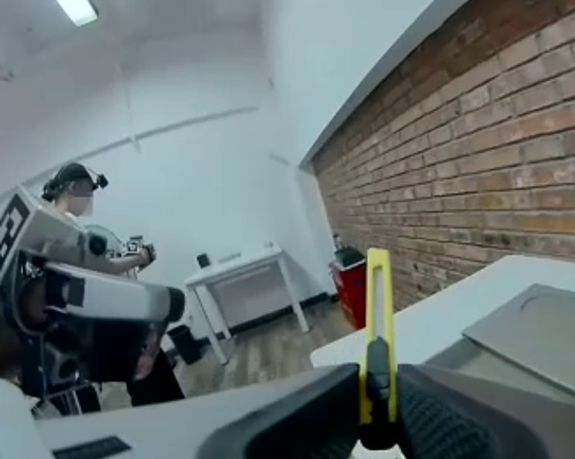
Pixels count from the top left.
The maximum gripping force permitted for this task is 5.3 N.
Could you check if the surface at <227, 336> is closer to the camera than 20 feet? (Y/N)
Y.
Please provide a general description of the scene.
A gripper holds a slim yellow and black object in the foreground of an indoor room with white and brick walls. A person wearing headgear stands on the left near robotic equipment. White tables and a red container are also visible.
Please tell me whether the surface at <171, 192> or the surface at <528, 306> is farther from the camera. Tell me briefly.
The surface at <171, 192> is further away.
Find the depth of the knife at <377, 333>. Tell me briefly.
It's roughly 0.4 feet from the lens.
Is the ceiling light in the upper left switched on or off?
Switched on
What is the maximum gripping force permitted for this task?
The maximum gripping force permitted is 5.3 N.
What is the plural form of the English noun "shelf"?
Shelves
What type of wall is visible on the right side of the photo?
The wall on the right side is made of exposed brick.
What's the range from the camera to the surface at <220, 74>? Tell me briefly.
The camera is 8.1 feet from the surface at <220, 74>.
